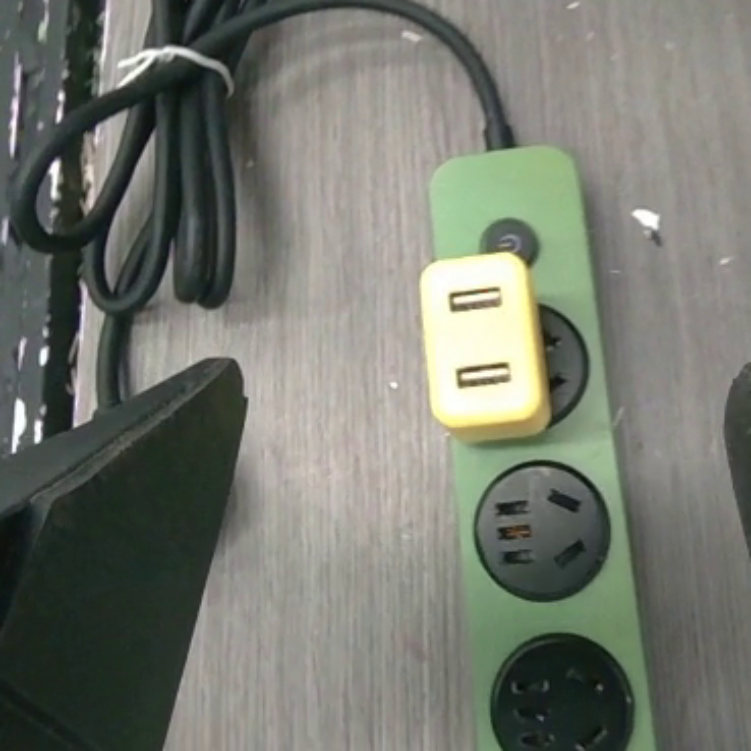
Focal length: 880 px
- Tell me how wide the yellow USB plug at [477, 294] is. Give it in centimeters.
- About 2.7 centimeters, judging by the image.
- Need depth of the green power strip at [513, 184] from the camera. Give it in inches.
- Maybe 10.3 inches.
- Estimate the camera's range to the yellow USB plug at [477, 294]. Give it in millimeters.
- Roughly 206 millimeters from the viewpoint.
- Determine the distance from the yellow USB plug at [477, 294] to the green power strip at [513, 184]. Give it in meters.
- Around 0.065 meters, point to point.
